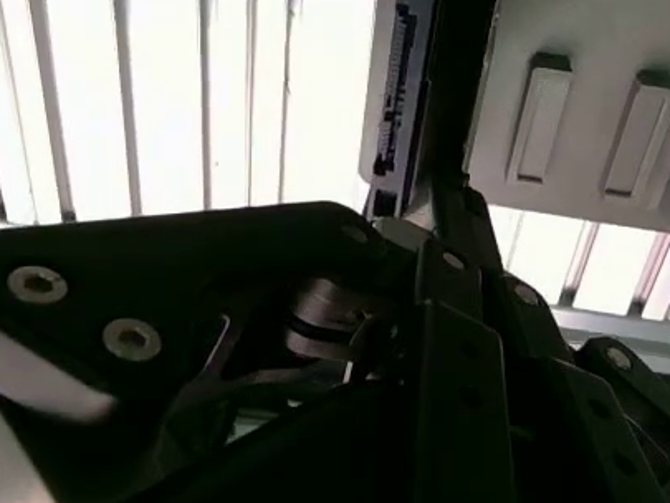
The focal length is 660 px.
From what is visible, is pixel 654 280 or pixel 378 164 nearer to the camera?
pixel 378 164

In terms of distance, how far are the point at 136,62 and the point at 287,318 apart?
251 millimetres

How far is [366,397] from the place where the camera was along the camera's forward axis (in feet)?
0.28

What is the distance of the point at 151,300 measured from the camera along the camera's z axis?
0.275 feet

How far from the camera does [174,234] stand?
96 millimetres

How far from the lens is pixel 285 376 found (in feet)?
0.35

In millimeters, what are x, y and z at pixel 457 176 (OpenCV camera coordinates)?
(30, -18, 158)

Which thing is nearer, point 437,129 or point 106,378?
point 106,378

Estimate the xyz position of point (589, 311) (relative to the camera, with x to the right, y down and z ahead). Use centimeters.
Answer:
(14.4, 3.4, 35.6)

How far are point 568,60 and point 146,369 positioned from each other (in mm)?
257

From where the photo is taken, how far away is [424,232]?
139 mm

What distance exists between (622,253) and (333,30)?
7.35 inches

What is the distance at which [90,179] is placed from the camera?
362 mm

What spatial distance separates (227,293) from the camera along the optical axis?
9.6 centimetres

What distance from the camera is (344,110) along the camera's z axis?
1.047 feet

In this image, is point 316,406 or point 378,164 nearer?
point 316,406

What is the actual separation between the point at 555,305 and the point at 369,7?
18.8 centimetres

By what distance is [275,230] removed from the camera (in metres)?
0.11

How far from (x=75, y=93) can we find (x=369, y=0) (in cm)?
15.4

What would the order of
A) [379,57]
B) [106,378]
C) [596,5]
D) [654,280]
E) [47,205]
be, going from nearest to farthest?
1. [106,378]
2. [596,5]
3. [379,57]
4. [654,280]
5. [47,205]

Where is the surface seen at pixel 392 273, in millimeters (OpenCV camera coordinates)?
(11, 4, 117)

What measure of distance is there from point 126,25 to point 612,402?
0.953ft

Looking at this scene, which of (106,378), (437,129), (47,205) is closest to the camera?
(106,378)
